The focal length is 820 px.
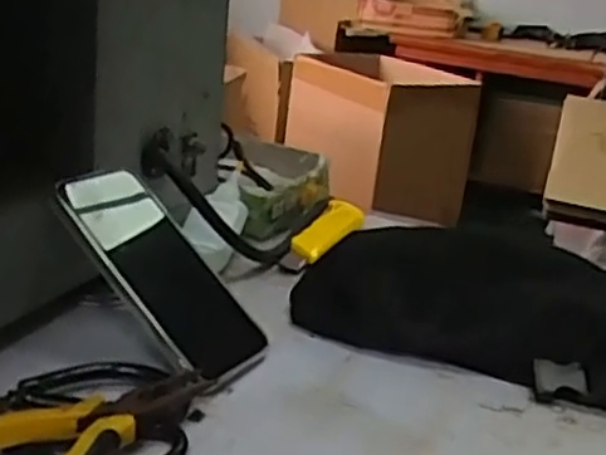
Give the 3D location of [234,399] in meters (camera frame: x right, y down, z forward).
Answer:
(-0.041, 0.103, 0.500)

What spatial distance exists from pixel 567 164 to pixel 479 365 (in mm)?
678

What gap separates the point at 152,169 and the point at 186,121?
70mm

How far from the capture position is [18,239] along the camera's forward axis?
557mm

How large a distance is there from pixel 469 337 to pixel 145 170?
0.273 metres

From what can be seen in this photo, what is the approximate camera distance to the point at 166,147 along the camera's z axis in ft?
2.122

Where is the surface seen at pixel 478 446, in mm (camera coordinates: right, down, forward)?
(101, 126, 479)

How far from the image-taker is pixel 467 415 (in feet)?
1.653

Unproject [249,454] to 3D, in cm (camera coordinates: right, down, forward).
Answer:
(-2.9, 12.2, 44.8)

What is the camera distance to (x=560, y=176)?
116.4 cm

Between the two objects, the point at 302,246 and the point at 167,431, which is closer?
the point at 167,431

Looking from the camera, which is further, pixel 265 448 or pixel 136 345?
pixel 136 345

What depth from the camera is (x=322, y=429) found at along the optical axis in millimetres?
477

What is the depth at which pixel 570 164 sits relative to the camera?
116.3cm

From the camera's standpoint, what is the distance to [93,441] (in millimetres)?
410

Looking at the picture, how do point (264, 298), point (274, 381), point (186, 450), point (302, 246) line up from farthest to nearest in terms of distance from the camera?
1. point (302, 246)
2. point (264, 298)
3. point (274, 381)
4. point (186, 450)

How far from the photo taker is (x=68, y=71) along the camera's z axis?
554 millimetres

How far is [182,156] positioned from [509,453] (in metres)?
0.357

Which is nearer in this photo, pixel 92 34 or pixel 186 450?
pixel 186 450

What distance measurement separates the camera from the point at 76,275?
0.577 m

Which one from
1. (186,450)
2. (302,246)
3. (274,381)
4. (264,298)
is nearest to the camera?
(186,450)

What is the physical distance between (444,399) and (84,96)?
312 mm

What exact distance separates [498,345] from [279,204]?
0.919ft
